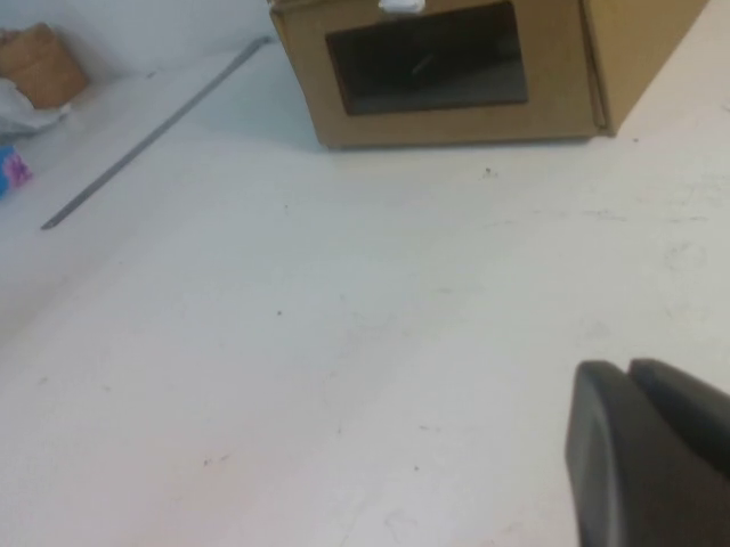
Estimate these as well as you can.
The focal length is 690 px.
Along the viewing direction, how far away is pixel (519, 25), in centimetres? 46.6 centimetres
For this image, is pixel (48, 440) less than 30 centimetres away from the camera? nope
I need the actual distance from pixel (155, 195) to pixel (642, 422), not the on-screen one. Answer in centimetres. 70.7 centimetres
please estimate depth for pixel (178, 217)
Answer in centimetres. 66.4 centimetres
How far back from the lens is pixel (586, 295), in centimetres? 36.5 centimetres
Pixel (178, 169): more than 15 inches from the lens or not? yep
